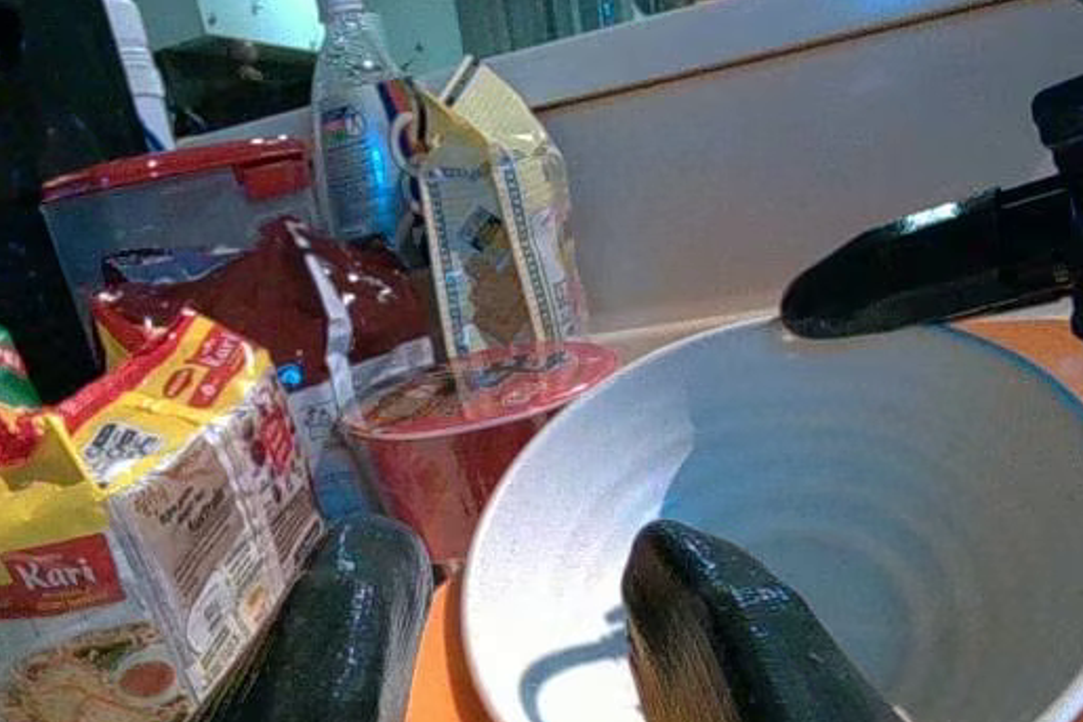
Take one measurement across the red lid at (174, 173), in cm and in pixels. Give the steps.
Actual span ≈ 14.6 cm
Opposite edges: (46, 183), (304, 164)
Span in pixels = √((304 − 46)² + (183 − 164)²) = 259 px
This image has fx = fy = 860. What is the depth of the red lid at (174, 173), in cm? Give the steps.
Distance = focal length × actual span / span in pixels = 860 × 14.6 / 259 = 48.5 cm
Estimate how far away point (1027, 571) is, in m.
0.207
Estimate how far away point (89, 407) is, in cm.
30.8
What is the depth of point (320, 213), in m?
0.539
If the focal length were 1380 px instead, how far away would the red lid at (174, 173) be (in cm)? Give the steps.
Distance = focal length × actual span / span in pixels = 1380 × 14.6 / 259 = 77.8 cm
